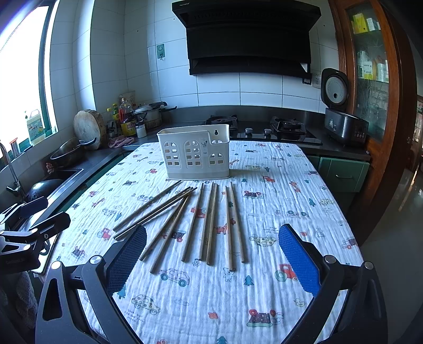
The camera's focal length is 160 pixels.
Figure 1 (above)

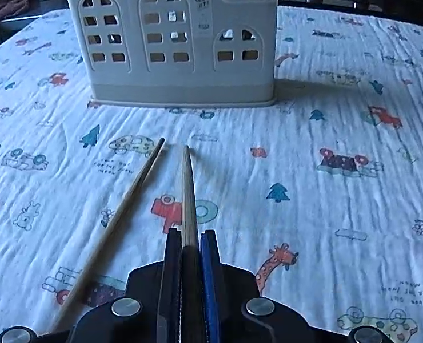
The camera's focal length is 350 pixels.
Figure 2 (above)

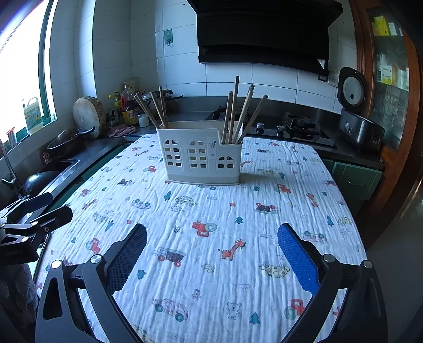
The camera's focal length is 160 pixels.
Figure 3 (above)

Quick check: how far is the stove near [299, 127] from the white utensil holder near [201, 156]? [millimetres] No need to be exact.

~725 mm

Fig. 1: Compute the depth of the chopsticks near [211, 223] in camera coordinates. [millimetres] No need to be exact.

Depth: 318 mm.

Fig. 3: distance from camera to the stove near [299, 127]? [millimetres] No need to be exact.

Close to 797 mm.

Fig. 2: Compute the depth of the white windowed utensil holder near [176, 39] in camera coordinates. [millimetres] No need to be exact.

The white windowed utensil holder near [176, 39] sits about 292 mm away.

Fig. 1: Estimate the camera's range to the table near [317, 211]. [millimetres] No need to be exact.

320 mm from the camera.

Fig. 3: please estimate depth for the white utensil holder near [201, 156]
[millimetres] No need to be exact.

The depth is 361 mm.

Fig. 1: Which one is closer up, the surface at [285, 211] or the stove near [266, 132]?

The surface at [285, 211], I think.

